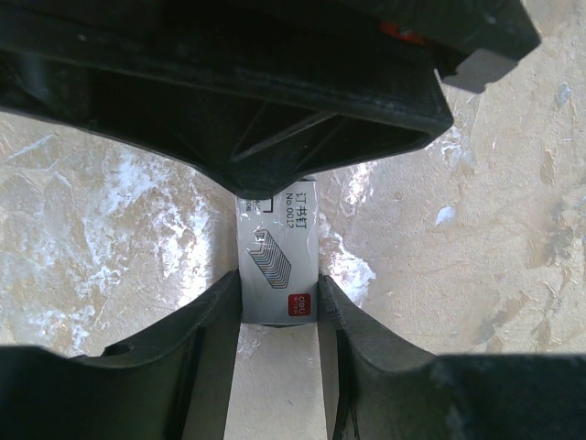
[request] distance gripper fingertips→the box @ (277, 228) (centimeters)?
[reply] 2.8 centimeters.
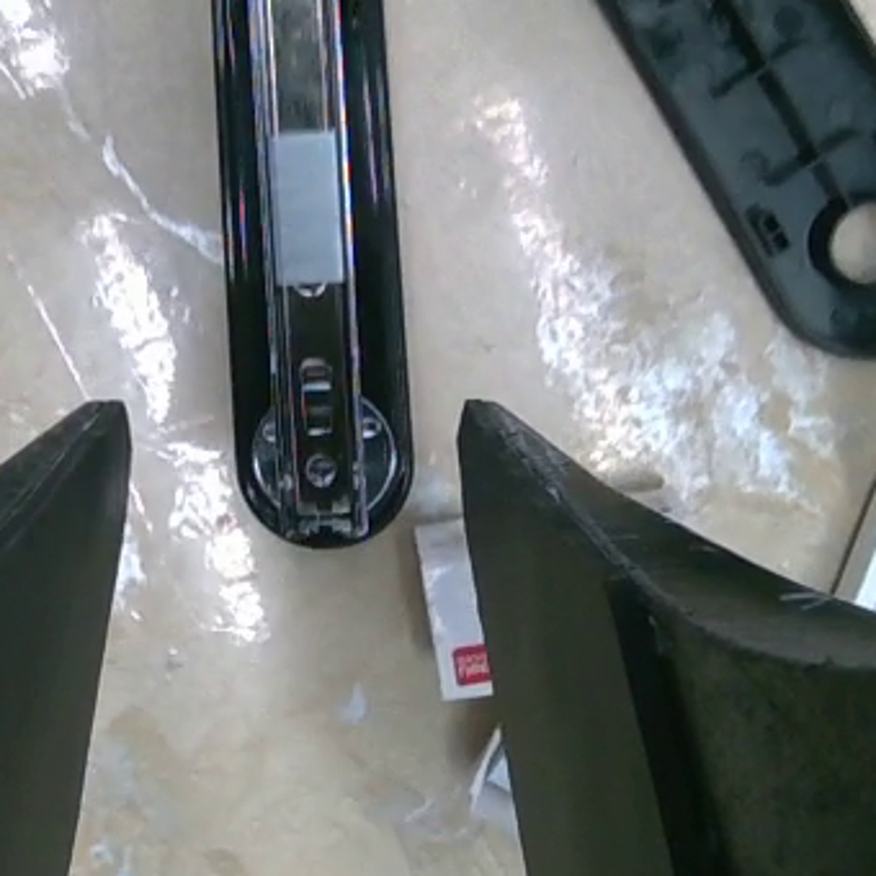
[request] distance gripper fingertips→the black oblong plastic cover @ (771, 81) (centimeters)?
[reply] 12.0 centimeters.
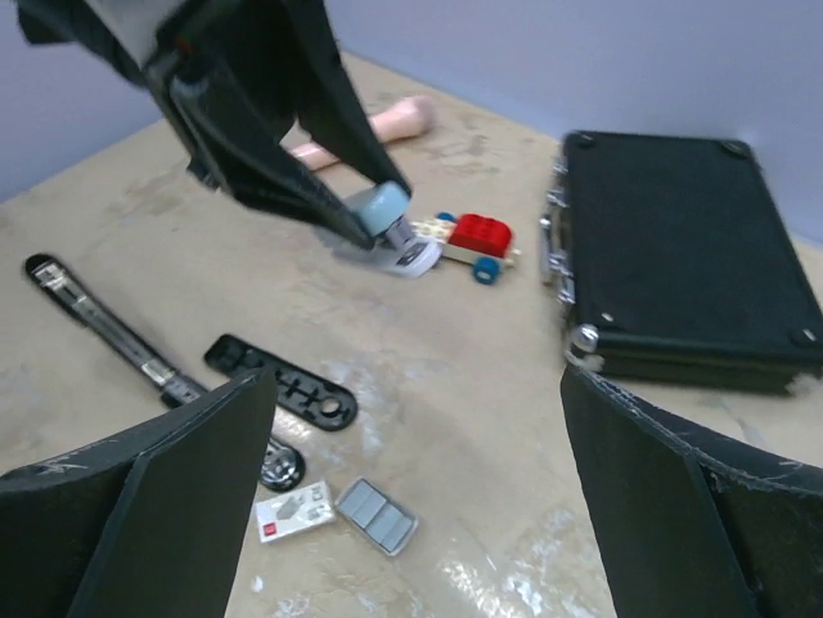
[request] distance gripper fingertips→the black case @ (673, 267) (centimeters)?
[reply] 37.6 centimeters.
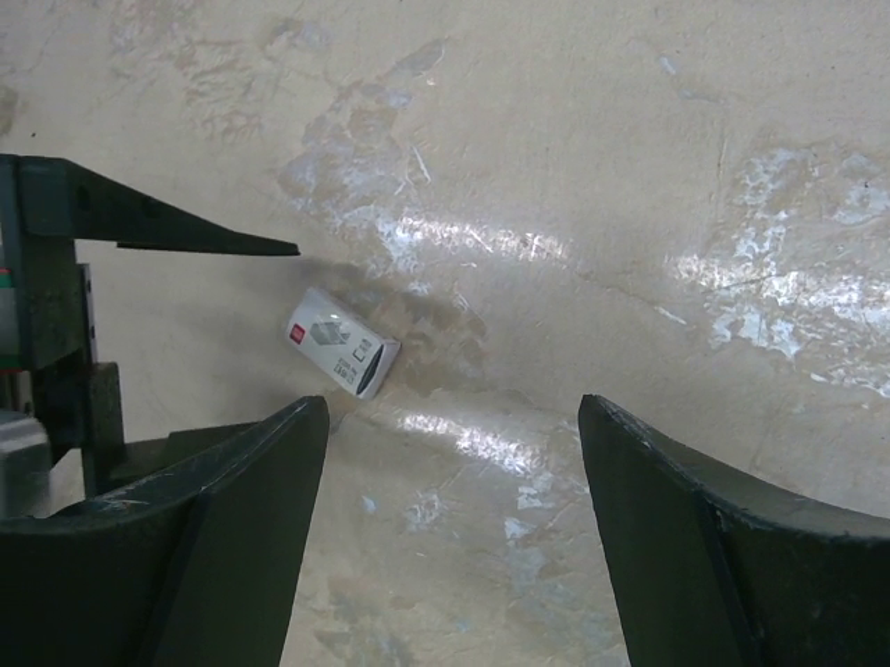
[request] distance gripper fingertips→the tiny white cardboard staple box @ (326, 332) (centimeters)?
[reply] 13.3 centimeters.
